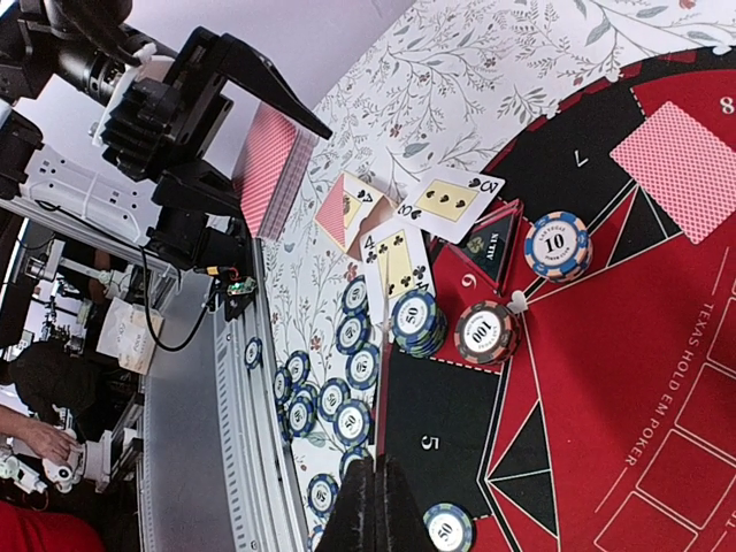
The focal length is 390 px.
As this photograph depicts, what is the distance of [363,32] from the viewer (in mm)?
577

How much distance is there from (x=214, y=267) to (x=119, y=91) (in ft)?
1.382

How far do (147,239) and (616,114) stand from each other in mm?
523

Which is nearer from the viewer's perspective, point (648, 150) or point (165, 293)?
point (648, 150)

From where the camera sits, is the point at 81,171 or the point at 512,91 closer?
the point at 512,91

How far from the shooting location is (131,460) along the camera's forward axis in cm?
69.2

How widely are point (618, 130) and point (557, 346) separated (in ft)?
0.500

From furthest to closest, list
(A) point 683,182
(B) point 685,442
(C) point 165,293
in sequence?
(C) point 165,293 > (A) point 683,182 > (B) point 685,442

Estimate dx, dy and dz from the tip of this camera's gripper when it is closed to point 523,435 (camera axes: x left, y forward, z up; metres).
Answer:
(-0.088, 0.110, -0.042)

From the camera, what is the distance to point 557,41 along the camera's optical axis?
281 millimetres

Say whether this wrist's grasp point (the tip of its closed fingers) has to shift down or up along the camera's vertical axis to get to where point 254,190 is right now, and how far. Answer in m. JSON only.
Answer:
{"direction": "up", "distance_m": 0.100}

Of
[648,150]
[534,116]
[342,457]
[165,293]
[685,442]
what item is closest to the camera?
[685,442]

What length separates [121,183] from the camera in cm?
42.6

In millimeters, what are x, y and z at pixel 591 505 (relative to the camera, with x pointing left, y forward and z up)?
(-117, 159, -122)

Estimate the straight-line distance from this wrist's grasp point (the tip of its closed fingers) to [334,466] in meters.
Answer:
0.238

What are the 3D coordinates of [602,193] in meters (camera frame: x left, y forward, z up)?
(-0.148, 0.217, 0.051)

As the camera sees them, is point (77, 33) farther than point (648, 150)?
No

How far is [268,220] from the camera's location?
0.655 feet

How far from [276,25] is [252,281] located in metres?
0.410

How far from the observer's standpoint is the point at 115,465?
75.0 centimetres

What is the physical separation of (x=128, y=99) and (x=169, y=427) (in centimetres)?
62.9

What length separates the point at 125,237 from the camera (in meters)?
0.447

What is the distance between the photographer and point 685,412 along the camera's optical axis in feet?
0.469

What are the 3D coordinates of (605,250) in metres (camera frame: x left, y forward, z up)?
(-0.141, 0.206, 0.014)

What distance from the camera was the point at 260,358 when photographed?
440 mm

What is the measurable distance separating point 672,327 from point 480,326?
11.6cm

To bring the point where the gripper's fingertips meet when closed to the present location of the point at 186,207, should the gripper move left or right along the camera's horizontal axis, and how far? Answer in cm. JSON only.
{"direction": "left", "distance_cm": 11.2}
